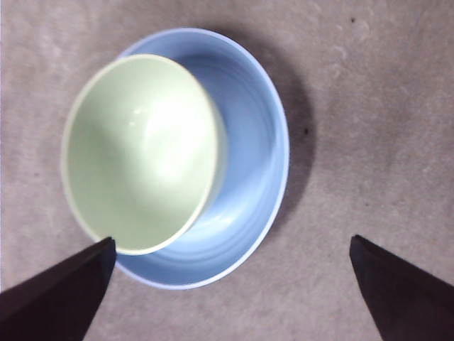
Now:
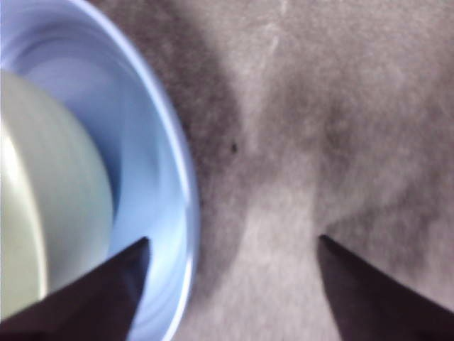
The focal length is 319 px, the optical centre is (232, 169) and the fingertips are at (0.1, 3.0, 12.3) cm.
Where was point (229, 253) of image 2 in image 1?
[295, 198]
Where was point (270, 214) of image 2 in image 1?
[327, 170]
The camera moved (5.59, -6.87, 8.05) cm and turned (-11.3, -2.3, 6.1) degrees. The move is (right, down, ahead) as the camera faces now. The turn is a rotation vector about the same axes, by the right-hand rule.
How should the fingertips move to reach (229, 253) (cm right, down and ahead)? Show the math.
In image 1: (295, 198)
Lens distortion: small
With the camera's turn undone = (295, 198) rotated by (11.3, 2.3, -6.1) degrees = (308, 127)
Shift in y = 127 - 253 = -126 px
Pixels from centre = 127 - 169 = -42 px
Depth = (focal length * move down - pixels from centre * move ahead) / shift = (319 * (-6.87) - (-42) * 8.05) / (-126) = (-2191.53 - (-338.1)) / (-126) = -1853.43 / (-126) = 14.7 cm
Right of the camera = (x - centre x) * depth / focal length = (229 - 232) * 14.7 / 319 = -0.1 cm
Down from the camera = (y - centre y) * depth / focal length = (253 - 169) * 14.7 / 319 = 3.9 cm
Offset = (right, down, depth) - fingertips = (-0.1, 3.9, 14.7) - (0.1, 3.0, 12.3) = (-0.2, 0.9, 2.4) cm
If I closed now, would that point be between the fingertips? no
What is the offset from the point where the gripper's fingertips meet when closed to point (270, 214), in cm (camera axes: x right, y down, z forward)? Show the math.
In image 1: (327, 170)
Lens distortion: small
With the camera's turn undone = (327, 170) rotated by (11.3, 2.3, -6.1) degrees = (340, 95)
Shift in y = 95 - 214 = -119 px
Pixels from centre = 95 - 169 = -74 px
Depth = (focal length * move down - pixels from centre * move ahead) / shift = (319 * (-6.87) - (-74) * 8.05) / (-119) = (-2191.53 - (-595.7)) / (-119) = -1595.83 / (-119) = 13.4 cm
Right of the camera = (x - centre x) * depth / focal length = (270 - 232) * 13.4 / 319 = 1.6 cm
Down from the camera = (y - centre y) * depth / focal length = (214 - 169) * 13.4 / 319 = 1.9 cm
Offset = (right, down, depth) - fingertips = (1.6, 1.9, 13.4) - (0.1, 3.0, 12.3) = (1.5, -1.1, 1.1) cm
If I closed now, would that point be between the fingertips? maybe
